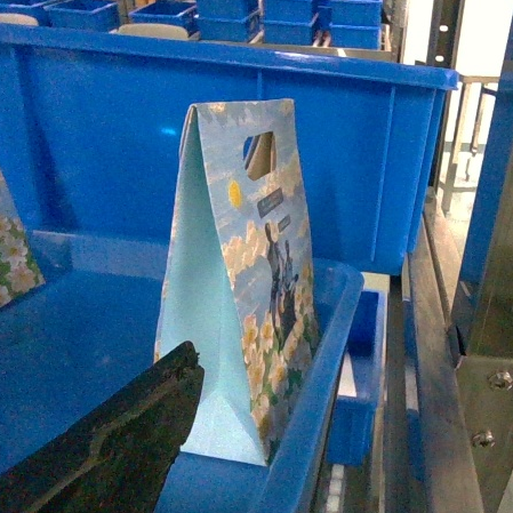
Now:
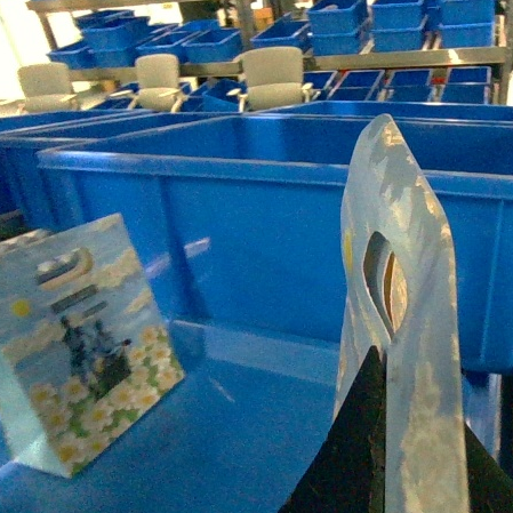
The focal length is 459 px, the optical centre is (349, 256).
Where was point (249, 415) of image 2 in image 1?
[124, 314]
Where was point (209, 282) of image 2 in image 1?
[78, 184]
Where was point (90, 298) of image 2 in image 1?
out of view
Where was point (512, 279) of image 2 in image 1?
[401, 172]
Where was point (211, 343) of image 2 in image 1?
[78, 254]
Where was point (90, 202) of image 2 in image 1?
out of view
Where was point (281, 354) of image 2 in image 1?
[163, 260]
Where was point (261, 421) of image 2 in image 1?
[138, 318]
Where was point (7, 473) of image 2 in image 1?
out of view
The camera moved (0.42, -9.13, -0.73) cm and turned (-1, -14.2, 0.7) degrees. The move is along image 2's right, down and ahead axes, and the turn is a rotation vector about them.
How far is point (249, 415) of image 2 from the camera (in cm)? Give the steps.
Match in image 1: (124, 314)
Lens distortion: small
With the camera's turn undone = (124, 314) rotated by (1, 14.2, -0.7) degrees = (253, 303)
Disparity in y = 303 - 415 = -112 px
Pixels from centre = 303 - 256 = 47 px
Depth = (focal length * move down - pixels from centre * move ahead) / disparity = (459 * (-9.13) - 47 * (-0.73)) / (-112) = (-4190.67 - (-34.31)) / (-112) = -4156.36 / (-112) = 37.1 cm
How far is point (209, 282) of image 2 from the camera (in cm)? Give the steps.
Match in image 1: (78, 184)
Lens distortion: small
With the camera's turn undone = (78, 184) rotated by (1, 14.2, -0.7) degrees = (213, 186)
Disparity in y = 186 - 282 = -96 px
Pixels from centre = 186 - 256 = -70 px
Depth = (focal length * move down - pixels from centre * move ahead) / disparity = (459 * (-9.13) - (-70) * (-0.73)) / (-96) = (-4190.67 - 51.1) / (-96) = -4241.77 / (-96) = 44.2 cm
